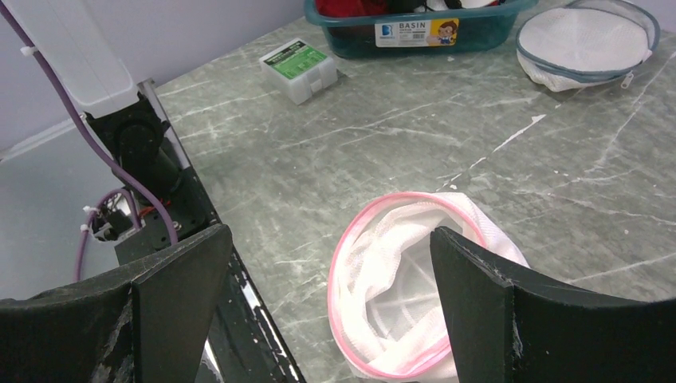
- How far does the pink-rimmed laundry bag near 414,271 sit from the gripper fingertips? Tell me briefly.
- Roughly 23.3 centimetres.
